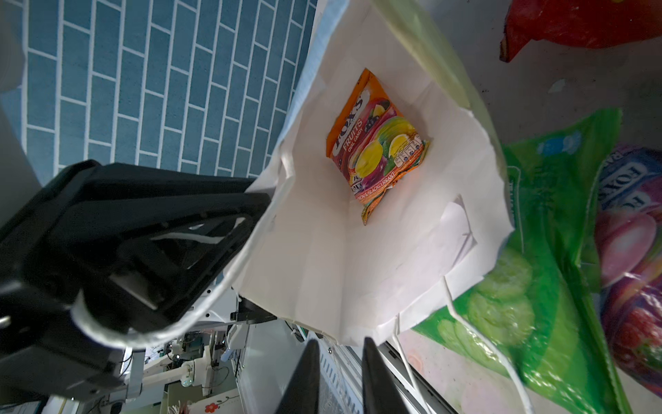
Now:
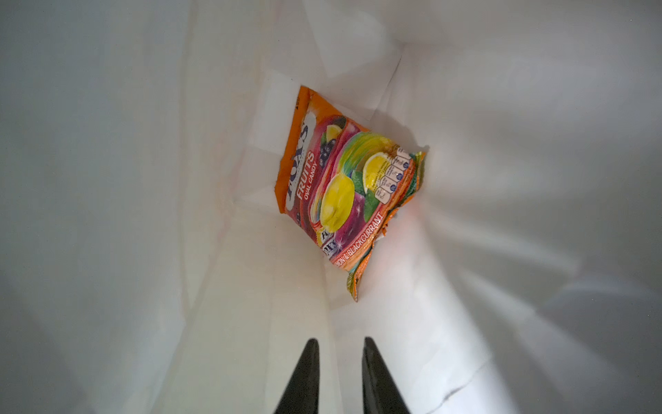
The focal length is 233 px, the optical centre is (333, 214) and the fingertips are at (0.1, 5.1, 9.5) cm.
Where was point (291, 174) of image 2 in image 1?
[342, 130]
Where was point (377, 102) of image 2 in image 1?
[412, 100]
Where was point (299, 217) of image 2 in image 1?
[341, 163]
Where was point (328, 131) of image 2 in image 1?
[376, 109]
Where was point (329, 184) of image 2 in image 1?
[367, 145]
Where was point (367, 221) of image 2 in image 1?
[385, 175]
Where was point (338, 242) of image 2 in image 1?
[363, 184]
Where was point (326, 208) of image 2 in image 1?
[361, 161]
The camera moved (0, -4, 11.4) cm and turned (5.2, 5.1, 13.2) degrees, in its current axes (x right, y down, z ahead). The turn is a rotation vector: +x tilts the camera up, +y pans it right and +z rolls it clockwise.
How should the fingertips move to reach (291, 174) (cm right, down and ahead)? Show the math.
Match in image 1: (342, 130)
Lens distortion: small, but non-square pixels can throw off triangulation
Depth ~ 25.2 cm
Right of the camera ~ -4.6 cm
Down from the camera ~ -4.1 cm
From the fingertips = (right, down, depth) - fingertips = (-4.6, -4.1, 25.2) - (0.1, 5.1, 9.5) = (-4.7, -9.2, 15.7) cm
Between the fingers? no
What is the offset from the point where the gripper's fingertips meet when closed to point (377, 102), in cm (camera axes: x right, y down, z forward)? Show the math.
Match in image 1: (412, 100)
Lens distortion: small, but non-square pixels can throw off triangulation
Depth ~ 22.9 cm
Right of the camera ~ 4.2 cm
Down from the camera ~ -10.3 cm
From the fingertips = (right, down, depth) - fingertips = (4.2, -10.3, 22.9) - (0.1, 5.1, 9.5) = (4.1, -15.4, 13.4) cm
Between the fingers? no
